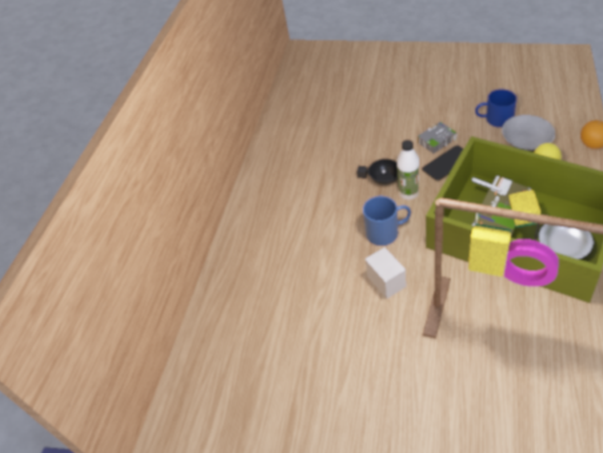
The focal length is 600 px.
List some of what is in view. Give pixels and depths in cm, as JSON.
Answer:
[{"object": "box", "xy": [386, 273], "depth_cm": 133.1}, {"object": "mug", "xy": [496, 112], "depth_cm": 165.1}, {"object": "bottle", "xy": [408, 171], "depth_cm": 148.1}]

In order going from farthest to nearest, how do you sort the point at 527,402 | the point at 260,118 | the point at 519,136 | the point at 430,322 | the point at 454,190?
1. the point at 260,118
2. the point at 519,136
3. the point at 454,190
4. the point at 430,322
5. the point at 527,402

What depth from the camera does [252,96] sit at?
5.916ft

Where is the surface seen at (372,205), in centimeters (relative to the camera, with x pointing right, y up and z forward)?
(17.5, 5.2, 147.0)

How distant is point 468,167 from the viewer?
1.53 m

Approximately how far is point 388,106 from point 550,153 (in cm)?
53.0

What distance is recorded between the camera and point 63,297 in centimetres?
100.3

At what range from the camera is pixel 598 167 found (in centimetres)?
152.6

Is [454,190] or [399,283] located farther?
[454,190]

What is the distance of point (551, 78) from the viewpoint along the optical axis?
1799 millimetres

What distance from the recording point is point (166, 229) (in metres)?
1.32

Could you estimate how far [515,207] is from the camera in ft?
4.44

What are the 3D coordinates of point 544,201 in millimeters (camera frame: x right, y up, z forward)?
(624, 65, 1476)

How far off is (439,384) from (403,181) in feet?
1.75

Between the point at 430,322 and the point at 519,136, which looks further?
the point at 519,136

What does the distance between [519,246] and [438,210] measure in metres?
0.16

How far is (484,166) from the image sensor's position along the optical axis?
1.54 m

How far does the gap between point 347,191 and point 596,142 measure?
68.9 cm
